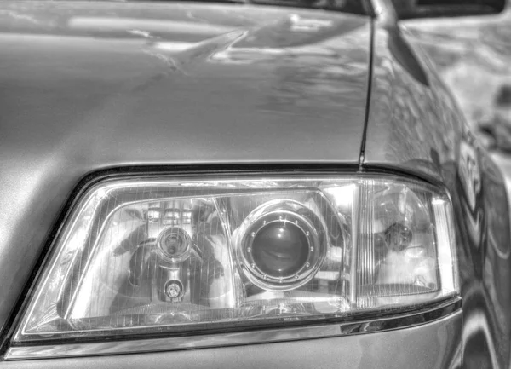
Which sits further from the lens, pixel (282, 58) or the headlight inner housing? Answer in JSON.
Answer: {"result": "pixel (282, 58)"}
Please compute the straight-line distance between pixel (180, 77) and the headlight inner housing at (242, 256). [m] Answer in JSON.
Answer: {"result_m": 0.27}
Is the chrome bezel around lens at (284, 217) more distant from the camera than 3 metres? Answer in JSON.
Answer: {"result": false}
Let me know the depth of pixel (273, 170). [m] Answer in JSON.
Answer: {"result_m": 1.33}
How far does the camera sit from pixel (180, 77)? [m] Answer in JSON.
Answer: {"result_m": 1.46}
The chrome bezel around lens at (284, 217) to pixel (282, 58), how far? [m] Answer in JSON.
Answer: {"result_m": 0.32}
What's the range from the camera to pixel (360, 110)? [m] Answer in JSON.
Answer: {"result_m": 1.40}
